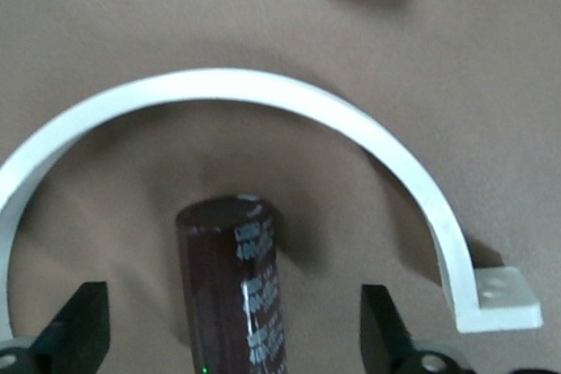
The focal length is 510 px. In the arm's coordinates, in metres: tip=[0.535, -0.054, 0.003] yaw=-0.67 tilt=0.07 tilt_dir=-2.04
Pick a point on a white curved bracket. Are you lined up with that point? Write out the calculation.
White curved bracket: at (236, 89)
Where the gripper would land: (233, 318)
Offset right in the picture ≈ 0.003 m
Offset up in the picture ≈ 0.075 m
Picture right, in the arm's axes = (cos(yaw), sin(yaw)) = (cos(-0.67), sin(-0.67)) = (0.784, -0.621)
Picture up, in the arm's axes = (-sin(yaw), cos(yaw)) = (0.621, 0.784)
Move = offset right × picture right + offset up × picture up = 0.003 × (0.784, -0.621) + 0.075 × (0.621, 0.784) = (0.049, 0.057) m
Target = tip + move = (0.535, -0.054) + (0.049, 0.057) = (0.584, 0.003) m
Distance to move = √(0.049² + 0.057²) = 0.075 m
Lined up (within 0.02 m)? 0.075 ≥ 0.02, so no
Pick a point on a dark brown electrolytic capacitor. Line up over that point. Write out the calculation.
Dark brown electrolytic capacitor: at (236, 311)
Where the gripper would land: (233, 318)
Offset right in the picture ≈ 0.002 m
Offset up in the picture ≈ 0.010 m
Picture right, in the arm's axes = (cos(yaw), sin(yaw)) = (cos(-0.67), sin(-0.67)) = (0.784, -0.621)
Picture up, in the arm's axes = (-sin(yaw), cos(yaw)) = (0.621, 0.784)
Move = offset right × picture right + offset up × picture up = 0.002 × (0.784, -0.621) + 0.010 × (0.621, 0.784) = (0.008, 0.007) m
Target = tip + move = (0.535, -0.054) + (0.008, 0.007) = (0.543, -0.047) m
Distance to move = √(0.008² + 0.007²) = 0.011 m
Lined up to begin with (within 0.02 m)? 0.011 < 0.02, so yes
